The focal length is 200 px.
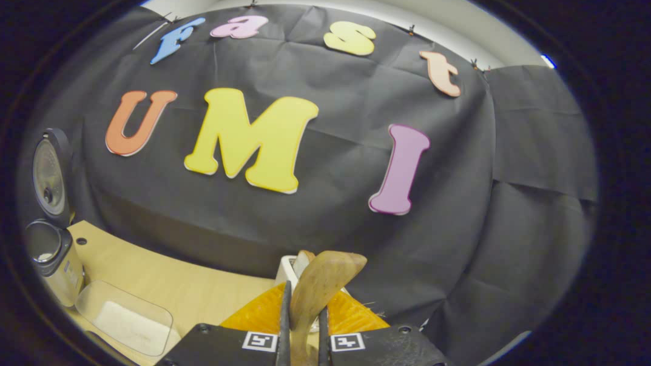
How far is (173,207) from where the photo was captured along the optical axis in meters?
0.478

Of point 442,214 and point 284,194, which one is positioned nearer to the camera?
point 284,194

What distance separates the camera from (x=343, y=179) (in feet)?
1.796

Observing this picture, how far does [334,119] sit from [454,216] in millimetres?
549

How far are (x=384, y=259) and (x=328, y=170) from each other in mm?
380

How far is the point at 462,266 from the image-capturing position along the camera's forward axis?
59.5 cm

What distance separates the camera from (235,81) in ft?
1.705

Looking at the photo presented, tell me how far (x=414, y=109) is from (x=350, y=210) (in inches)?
17.26

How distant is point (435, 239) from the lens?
1.961 ft

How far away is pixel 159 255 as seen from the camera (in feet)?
1.532

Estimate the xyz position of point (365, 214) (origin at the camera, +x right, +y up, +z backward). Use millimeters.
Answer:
(117, -99, -563)

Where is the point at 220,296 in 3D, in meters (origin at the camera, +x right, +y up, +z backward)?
(-0.283, -0.348, -0.404)

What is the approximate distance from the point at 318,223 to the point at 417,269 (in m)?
0.415

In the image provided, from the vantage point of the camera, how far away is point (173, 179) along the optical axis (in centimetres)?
48.4

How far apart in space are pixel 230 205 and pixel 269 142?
0.755 feet

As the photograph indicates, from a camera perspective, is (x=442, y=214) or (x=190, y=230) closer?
(x=190, y=230)

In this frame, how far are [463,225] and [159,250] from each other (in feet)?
3.617

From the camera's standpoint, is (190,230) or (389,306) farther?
(389,306)

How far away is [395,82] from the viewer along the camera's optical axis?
585mm

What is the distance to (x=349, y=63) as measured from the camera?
572mm

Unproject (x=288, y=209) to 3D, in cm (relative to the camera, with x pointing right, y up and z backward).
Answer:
(-10.0, -8.0, -53.5)
